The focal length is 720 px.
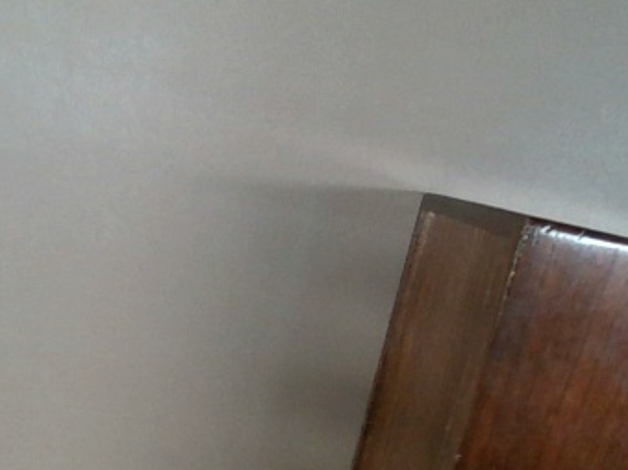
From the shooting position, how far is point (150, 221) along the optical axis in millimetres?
521

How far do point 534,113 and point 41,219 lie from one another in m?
0.362

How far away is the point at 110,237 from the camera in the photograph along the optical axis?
20.48 inches

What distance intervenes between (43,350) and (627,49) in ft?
1.552

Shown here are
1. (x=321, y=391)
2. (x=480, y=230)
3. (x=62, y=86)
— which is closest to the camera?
(x=480, y=230)

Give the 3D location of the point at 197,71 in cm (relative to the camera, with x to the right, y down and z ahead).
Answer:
(-8.3, -11.4, 51.3)

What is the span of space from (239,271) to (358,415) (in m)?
0.144

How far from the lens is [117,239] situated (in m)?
0.521

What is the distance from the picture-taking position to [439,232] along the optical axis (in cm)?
46.6

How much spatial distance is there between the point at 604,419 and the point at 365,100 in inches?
10.96

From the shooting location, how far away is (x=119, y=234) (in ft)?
1.707

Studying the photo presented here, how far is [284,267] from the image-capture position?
1.739 feet

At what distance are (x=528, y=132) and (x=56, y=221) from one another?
0.346 meters

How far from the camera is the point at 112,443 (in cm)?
53.5

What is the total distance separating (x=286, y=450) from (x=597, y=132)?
0.326 metres

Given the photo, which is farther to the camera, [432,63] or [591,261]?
[432,63]

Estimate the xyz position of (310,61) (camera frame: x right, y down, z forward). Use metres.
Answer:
(-0.004, -0.120, 0.517)

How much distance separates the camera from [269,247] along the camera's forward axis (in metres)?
0.528

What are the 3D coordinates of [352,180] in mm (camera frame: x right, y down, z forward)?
(27, -38, 527)

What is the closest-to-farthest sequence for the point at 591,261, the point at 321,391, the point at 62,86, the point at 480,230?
1. the point at 591,261
2. the point at 480,230
3. the point at 62,86
4. the point at 321,391

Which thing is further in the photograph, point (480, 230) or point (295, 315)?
point (295, 315)

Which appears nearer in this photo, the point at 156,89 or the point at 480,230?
the point at 480,230

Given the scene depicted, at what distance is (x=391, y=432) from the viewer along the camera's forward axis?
46.8cm
